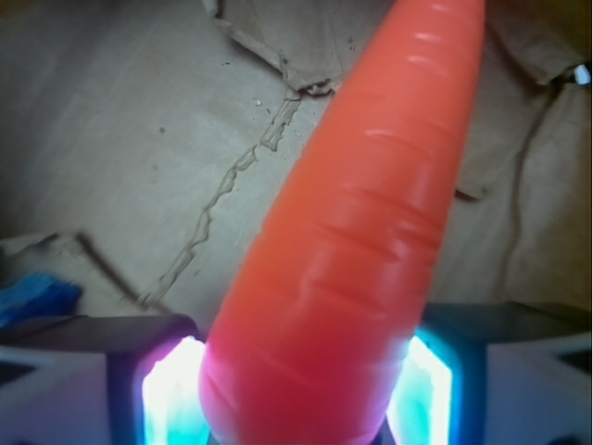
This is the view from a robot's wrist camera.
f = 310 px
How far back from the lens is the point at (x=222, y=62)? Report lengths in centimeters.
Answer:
11.7 cm
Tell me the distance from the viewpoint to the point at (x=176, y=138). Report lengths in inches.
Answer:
4.6 in
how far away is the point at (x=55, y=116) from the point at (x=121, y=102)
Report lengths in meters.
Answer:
0.027 m
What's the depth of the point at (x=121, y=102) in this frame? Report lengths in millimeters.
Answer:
116 mm
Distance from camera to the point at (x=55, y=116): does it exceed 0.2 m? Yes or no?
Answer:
no
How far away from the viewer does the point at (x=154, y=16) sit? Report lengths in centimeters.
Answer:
11.5 cm
